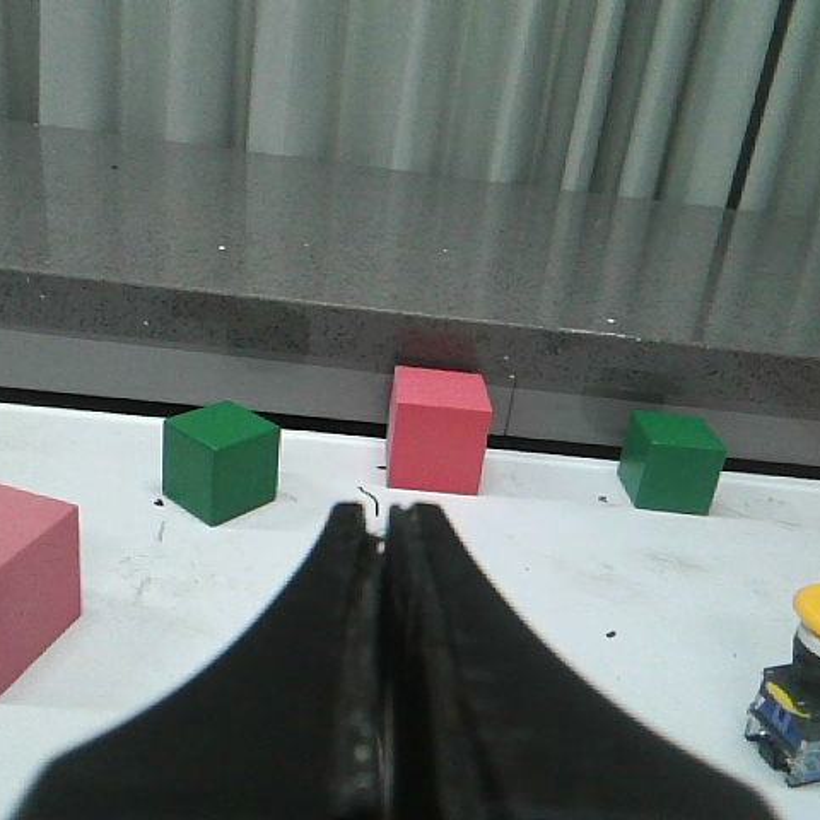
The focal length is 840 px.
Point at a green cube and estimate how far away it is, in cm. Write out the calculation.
Pixel: (221, 451)
Opposite edges: (221, 402), (221, 521)
Apparent size = 521 − 402 = 119 px
Physical size ≈ 7.0 cm
Depth = focal length × physical size / apparent size = 840 × 7.0 / 119 = 49.4 cm
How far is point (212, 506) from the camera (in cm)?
45.9
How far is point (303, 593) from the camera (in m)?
0.088
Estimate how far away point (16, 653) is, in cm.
34.1
